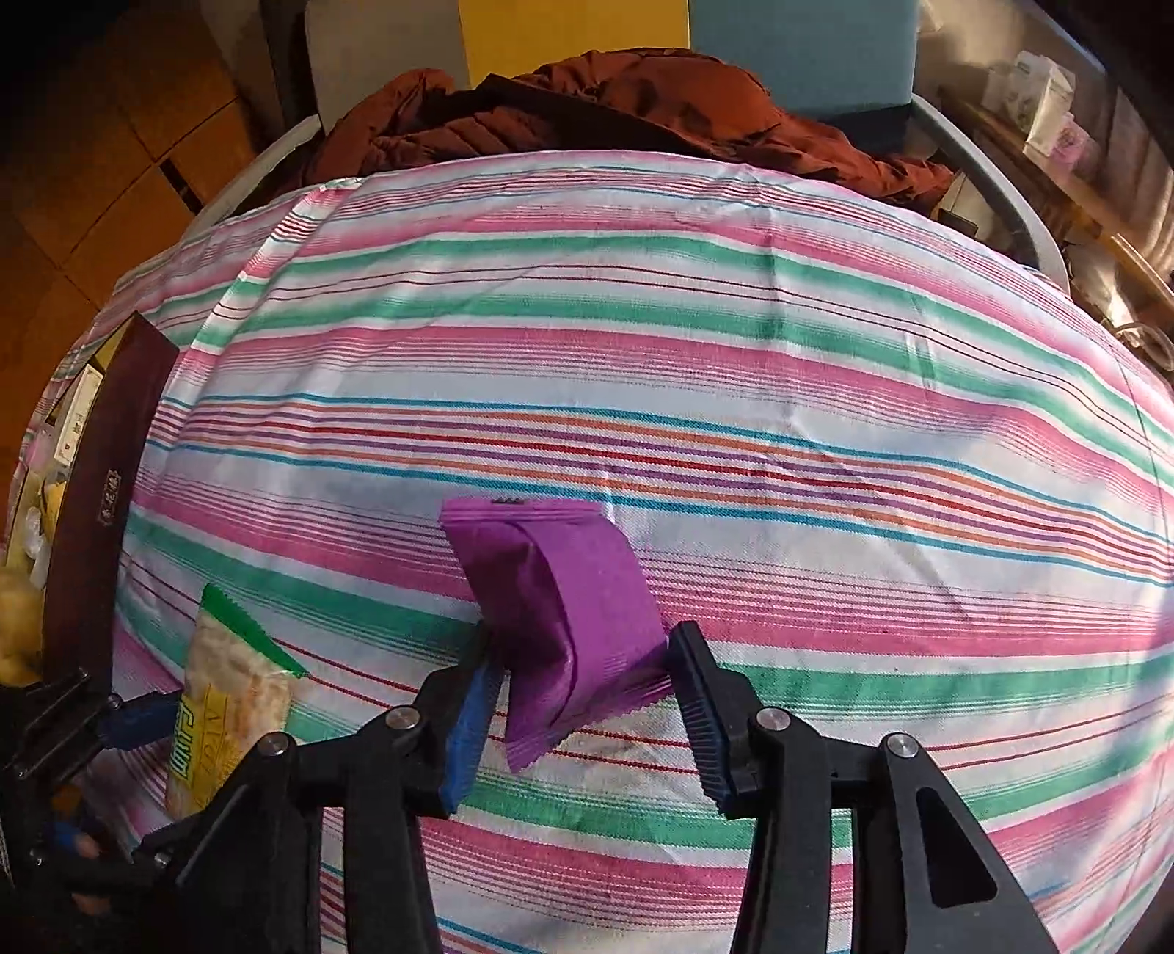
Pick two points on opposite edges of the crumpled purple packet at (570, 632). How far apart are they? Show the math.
True span: about 5.7 cm
Edge pixels: (533, 499), (595, 722)
Span in the image = sqrt((595 - 533)^2 + (722 - 499)^2) = 231 px
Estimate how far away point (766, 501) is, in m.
0.14
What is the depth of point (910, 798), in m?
0.05
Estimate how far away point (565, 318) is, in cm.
17.2
